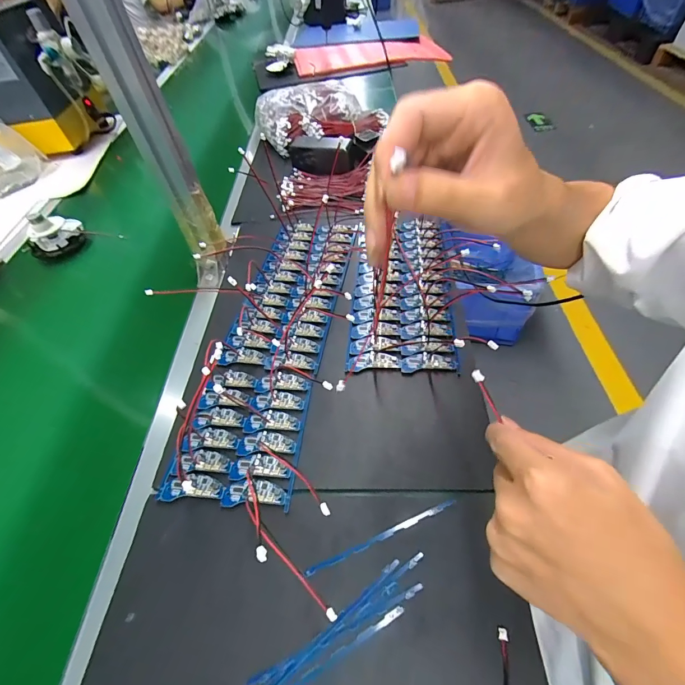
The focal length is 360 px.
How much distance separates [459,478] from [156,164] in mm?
525

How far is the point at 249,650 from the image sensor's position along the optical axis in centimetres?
33.5

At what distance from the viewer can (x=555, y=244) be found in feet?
1.035

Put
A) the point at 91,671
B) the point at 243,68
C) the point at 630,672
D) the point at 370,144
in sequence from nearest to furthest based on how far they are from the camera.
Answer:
1. the point at 630,672
2. the point at 91,671
3. the point at 370,144
4. the point at 243,68

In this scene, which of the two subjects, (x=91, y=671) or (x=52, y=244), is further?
(x=52, y=244)

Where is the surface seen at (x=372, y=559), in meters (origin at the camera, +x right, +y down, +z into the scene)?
(0.027, 0.198, 0.326)

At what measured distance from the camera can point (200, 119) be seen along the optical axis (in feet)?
7.539

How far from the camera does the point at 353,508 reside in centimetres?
35.6

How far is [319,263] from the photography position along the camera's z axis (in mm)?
578

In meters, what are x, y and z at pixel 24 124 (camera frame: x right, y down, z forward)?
(-0.725, -0.498, 0.816)

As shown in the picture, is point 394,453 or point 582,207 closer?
point 582,207

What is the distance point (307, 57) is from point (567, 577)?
1.517 m

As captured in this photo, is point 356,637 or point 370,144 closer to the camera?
point 356,637

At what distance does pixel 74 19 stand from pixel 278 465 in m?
0.482

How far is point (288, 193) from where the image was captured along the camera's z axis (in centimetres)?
68.8

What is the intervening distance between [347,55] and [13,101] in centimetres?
97.0

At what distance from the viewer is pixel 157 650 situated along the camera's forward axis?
311 millimetres

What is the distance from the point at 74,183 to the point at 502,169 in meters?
1.119

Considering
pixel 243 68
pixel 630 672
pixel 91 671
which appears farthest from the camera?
pixel 243 68

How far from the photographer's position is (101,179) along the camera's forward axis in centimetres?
98.4

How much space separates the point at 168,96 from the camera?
206.8 cm

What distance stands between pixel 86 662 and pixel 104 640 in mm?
16

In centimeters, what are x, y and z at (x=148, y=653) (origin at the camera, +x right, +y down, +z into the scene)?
(-16.7, 26.8, 30.8)
